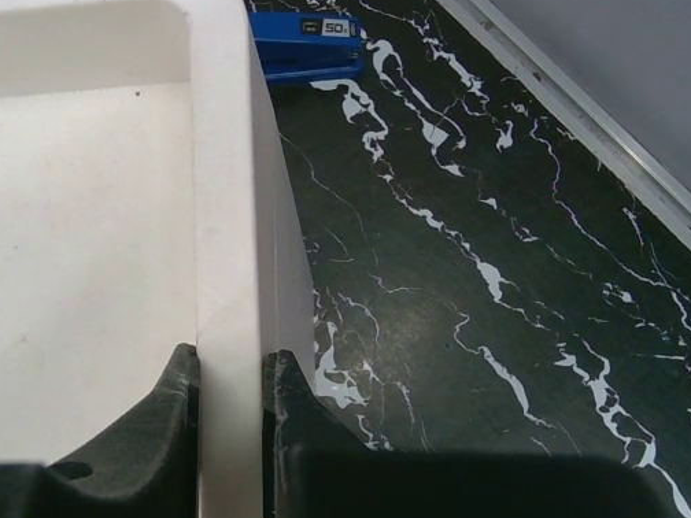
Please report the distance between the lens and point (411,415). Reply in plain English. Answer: I'd say 15.2 inches.
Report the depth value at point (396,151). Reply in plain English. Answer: I'd say 17.1 inches.
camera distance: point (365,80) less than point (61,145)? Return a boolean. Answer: false
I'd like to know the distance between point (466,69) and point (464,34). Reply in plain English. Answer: Estimated: 1.1 inches.
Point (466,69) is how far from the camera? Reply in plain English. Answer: I'd say 17.8 inches.
